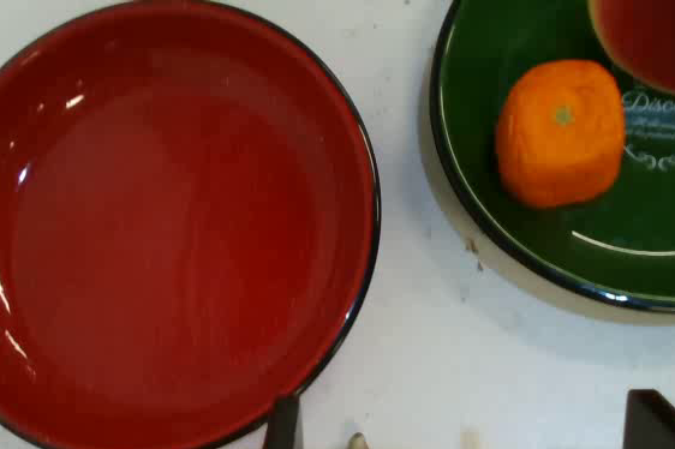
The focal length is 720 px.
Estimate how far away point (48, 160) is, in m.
0.417
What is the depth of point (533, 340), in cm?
36.5
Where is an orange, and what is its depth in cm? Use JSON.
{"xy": [561, 120], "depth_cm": 33.5}
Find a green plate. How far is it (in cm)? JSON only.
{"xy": [631, 249], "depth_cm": 36.4}
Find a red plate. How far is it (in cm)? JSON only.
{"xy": [161, 180], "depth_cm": 41.0}
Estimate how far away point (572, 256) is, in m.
0.356
